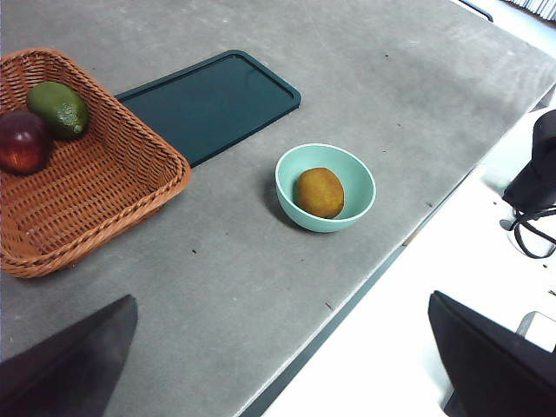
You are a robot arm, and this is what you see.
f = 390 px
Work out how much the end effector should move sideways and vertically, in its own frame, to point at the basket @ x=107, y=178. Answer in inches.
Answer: 8.1 left / 2.2 down
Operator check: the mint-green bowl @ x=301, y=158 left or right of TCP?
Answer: right
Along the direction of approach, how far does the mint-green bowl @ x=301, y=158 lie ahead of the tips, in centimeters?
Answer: 38.2
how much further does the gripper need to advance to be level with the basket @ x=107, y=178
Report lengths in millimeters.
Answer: 338
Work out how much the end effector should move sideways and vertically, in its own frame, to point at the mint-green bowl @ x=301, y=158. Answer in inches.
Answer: 0.8 right / 1.7 down
